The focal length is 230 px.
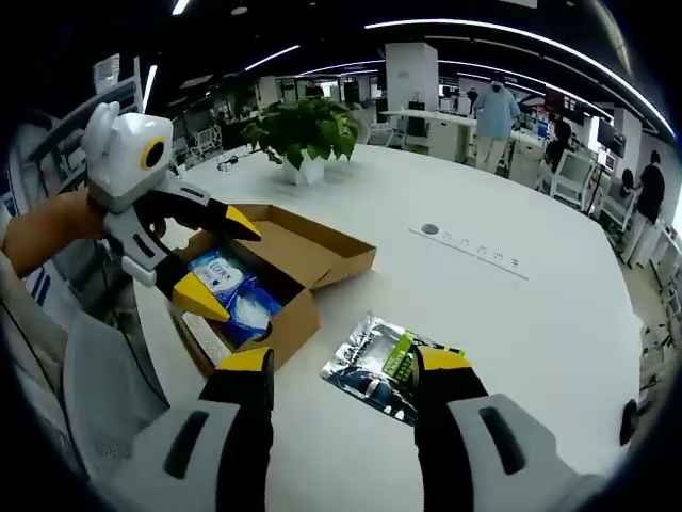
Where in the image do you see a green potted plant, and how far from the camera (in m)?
[306,130], 0.578 m

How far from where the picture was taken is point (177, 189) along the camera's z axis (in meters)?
0.168

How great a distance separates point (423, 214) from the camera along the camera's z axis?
52.9cm

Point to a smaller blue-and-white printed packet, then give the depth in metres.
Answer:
(215,271), 0.374 metres

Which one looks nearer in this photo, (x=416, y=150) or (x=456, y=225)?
(x=456, y=225)

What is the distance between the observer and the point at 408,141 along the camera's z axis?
12.887ft

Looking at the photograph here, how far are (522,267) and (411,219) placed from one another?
287mm

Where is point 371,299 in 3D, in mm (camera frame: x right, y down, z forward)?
(46, 75, 351)

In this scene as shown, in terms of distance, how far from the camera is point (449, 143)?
8.288 feet

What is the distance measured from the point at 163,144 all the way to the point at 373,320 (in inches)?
13.04

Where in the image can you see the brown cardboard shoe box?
[280, 278]

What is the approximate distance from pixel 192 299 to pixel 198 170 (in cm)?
149.8

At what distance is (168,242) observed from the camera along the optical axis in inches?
21.45

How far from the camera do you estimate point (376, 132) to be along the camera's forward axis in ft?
8.186

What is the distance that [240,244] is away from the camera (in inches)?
13.63

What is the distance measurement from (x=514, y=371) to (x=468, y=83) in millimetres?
6631

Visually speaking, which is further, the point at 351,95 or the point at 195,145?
the point at 351,95

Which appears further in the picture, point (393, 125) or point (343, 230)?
point (393, 125)

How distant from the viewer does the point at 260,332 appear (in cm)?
25.0

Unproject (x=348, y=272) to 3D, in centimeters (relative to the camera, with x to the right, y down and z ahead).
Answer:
(0.9, 2.9, 31.4)
